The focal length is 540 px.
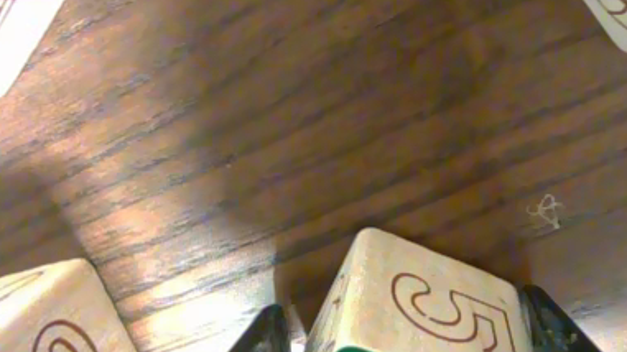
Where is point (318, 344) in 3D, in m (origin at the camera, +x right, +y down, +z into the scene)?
(0.001, 0.025, 0.081)

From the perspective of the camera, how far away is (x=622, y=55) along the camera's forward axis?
75 millimetres

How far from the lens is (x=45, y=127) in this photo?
99 millimetres

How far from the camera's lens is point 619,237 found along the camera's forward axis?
8.5 cm

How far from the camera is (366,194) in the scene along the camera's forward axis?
0.300 feet

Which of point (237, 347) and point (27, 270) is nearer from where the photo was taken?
point (237, 347)

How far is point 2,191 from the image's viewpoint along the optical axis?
10.5cm

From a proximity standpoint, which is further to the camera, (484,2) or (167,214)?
(167,214)

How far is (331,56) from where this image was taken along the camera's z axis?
0.085 meters

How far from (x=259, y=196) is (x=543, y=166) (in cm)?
4.9

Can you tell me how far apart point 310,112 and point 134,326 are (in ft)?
0.184

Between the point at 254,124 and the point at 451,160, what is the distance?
33mm

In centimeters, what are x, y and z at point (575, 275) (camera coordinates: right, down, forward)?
(4.6, 1.8, 8.9)

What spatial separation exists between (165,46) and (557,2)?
0.062 m

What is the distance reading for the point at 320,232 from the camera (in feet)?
0.314

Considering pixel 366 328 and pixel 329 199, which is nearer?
pixel 366 328

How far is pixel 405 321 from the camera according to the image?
73 millimetres
